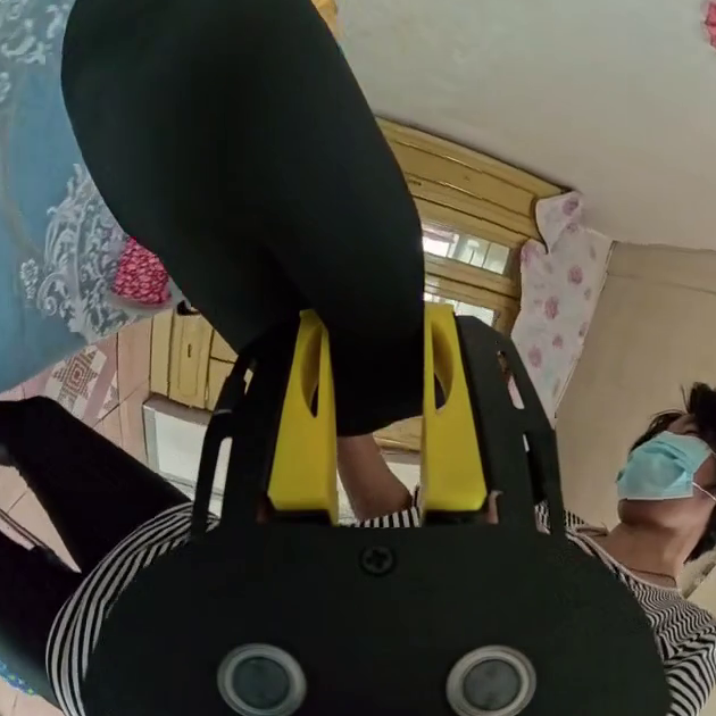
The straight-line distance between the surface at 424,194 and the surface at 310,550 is 205 cm.
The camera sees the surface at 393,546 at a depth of 5 cm.
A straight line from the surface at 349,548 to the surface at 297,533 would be 1 cm long.
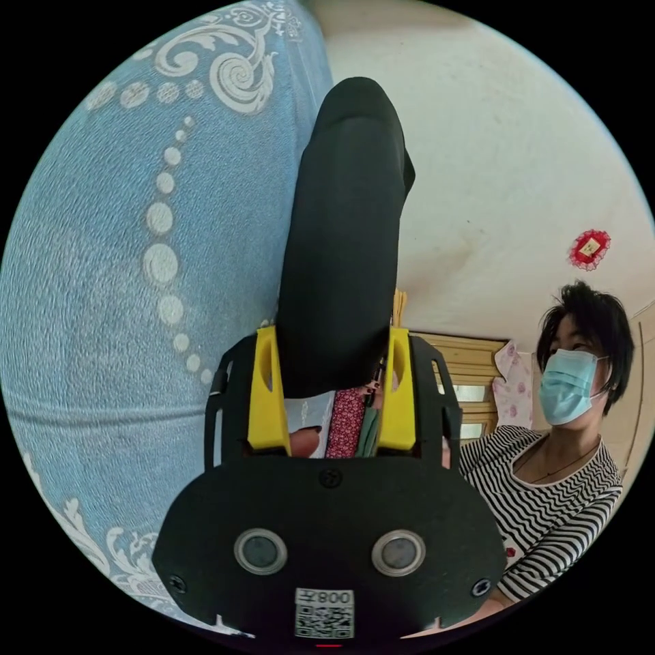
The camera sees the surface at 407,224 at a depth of 77 cm.
